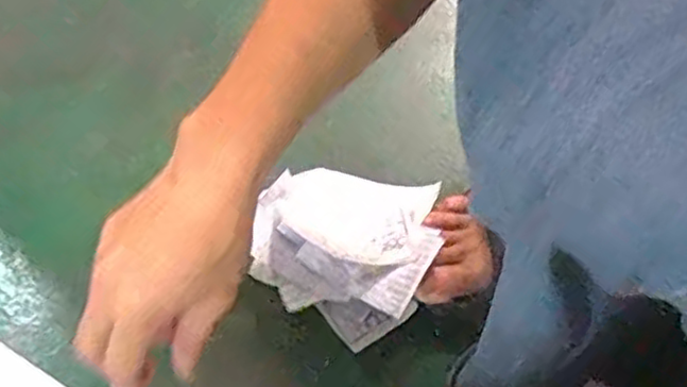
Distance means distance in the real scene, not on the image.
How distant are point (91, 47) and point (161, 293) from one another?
2.035ft

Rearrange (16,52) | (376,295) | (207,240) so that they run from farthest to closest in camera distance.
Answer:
1. (16,52)
2. (376,295)
3. (207,240)

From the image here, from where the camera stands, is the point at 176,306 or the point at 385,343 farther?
the point at 385,343

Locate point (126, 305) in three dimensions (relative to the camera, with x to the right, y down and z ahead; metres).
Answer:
(-0.104, 0.054, 0.374)

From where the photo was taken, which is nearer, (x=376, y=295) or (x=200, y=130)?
(x=200, y=130)

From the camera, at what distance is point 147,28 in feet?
3.126

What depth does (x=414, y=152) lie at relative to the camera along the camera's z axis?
2.001 feet

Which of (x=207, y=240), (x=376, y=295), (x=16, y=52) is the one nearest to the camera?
(x=207, y=240)

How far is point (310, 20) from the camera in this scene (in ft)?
1.236

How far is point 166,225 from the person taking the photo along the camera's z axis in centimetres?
36.6

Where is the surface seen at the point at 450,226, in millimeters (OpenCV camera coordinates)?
(78, 24, 544)

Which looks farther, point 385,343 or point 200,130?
point 385,343

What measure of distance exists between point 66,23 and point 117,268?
58.8cm

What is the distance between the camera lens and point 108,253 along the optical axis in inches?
14.78

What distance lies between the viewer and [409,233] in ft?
1.796

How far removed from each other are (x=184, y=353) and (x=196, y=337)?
0.015m

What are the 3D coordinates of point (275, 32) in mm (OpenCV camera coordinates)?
(-33, -79, 379)

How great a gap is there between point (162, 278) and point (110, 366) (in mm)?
58

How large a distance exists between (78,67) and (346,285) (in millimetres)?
519

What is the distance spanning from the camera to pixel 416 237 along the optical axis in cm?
52.8

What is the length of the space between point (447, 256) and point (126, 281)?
243 millimetres

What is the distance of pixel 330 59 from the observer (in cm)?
38.2

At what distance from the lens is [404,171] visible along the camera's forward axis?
0.606 m
